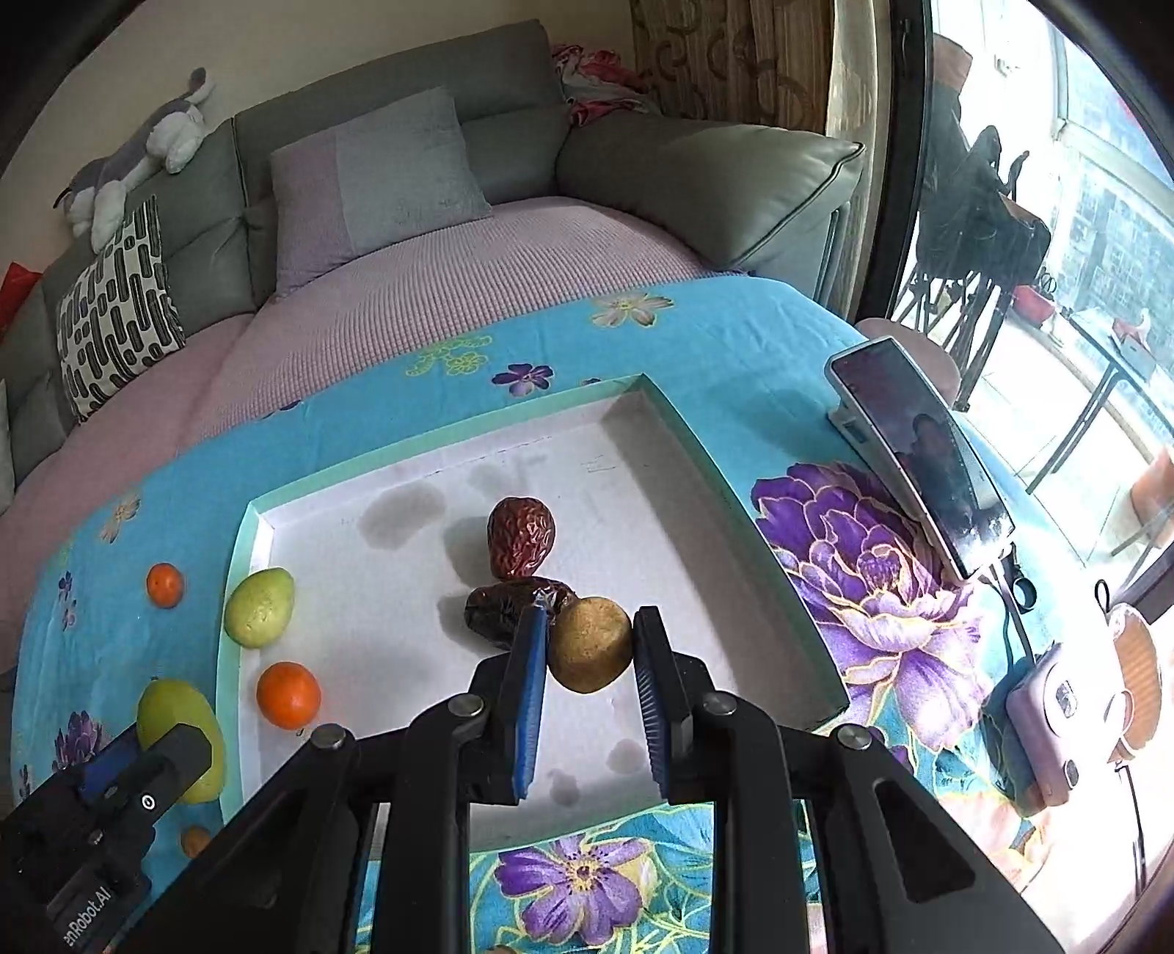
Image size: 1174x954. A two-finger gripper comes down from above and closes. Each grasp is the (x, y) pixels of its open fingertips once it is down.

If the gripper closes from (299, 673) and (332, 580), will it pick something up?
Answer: No

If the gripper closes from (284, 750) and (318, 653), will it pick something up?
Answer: Yes

